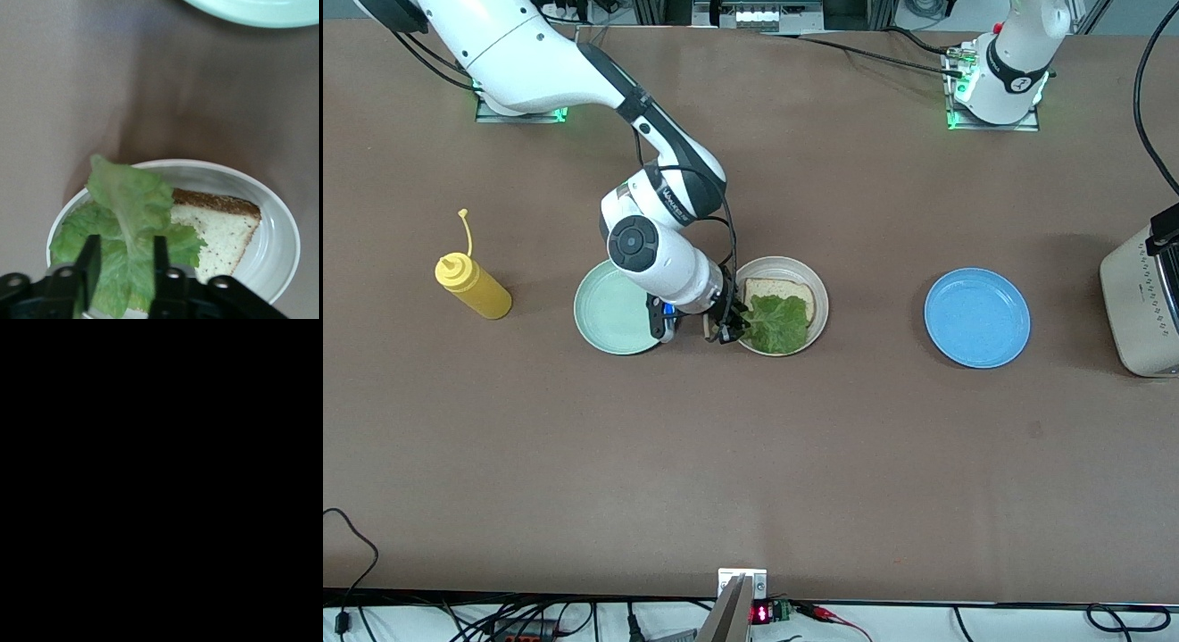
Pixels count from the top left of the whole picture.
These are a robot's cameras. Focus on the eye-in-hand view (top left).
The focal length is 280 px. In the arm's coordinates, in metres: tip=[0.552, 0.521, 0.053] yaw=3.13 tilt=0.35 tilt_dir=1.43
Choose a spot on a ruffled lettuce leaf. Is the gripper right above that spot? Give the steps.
Ruffled lettuce leaf: pixel (128, 206)
Going straight down, the gripper lands at: (128, 252)
Offset right in the picture ≈ 0.001 m
Offset up in the picture ≈ 0.027 m
Picture right, in the arm's axes = (cos(yaw), sin(yaw)) = (cos(3.13), sin(3.13)) = (-1.000, 0.012)
Picture up, in the arm's axes = (-sin(yaw), cos(yaw)) = (-0.012, -1.000)
Move = offset right * picture right + offset up * picture up = 0.001 * (-1.000, 0.012) + 0.027 * (-0.012, -1.000) = (-0.001, -0.027) m
Goal = tip + move = (0.552, 0.521) + (-0.001, -0.027) = (0.551, 0.494) m
Distance to move = sqrt((-0.001)^2 + (-0.027)^2) = 0.027 m
Lined up (within 0.02 m)? 0.027 >= 0.02, so no
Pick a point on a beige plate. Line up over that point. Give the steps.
Beige plate: pixel (276, 245)
Going straight down, the gripper lands at: (128, 252)
Offset right in the picture ≈ 0.112 m
Offset up in the picture ≈ -0.040 m (measured in the arm's xy plane; from this camera angle, the point appears above the landing spot)
Picture right, in the arm's axes = (cos(yaw), sin(yaw)) = (cos(3.13), sin(3.13)) = (-1.000, 0.012)
Picture up, in the arm's axes = (-sin(yaw), cos(yaw)) = (-0.012, -1.000)
Move = offset right * picture right + offset up * picture up = 0.112 * (-1.000, 0.012) + (-0.040) * (-0.012, -1.000) = (-0.112, 0.041) m
Goal = tip + move = (0.552, 0.521) + (-0.112, 0.041) = (0.440, 0.562) m
Distance to move = sqrt((-0.112)^2 + 0.041^2) = 0.119 m
Lined up before the move (within 0.02 m)? 0.119 >= 0.02, so no
